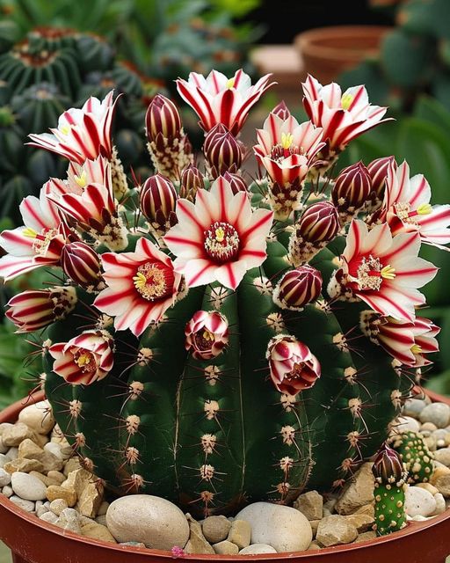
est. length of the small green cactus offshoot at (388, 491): 4.6 cm
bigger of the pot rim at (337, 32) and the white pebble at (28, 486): The pot rim
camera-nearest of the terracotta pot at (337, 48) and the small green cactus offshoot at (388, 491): The small green cactus offshoot
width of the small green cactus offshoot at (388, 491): 1.6 cm
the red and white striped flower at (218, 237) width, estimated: 5.0 cm
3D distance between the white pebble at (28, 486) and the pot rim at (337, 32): 189.8 cm
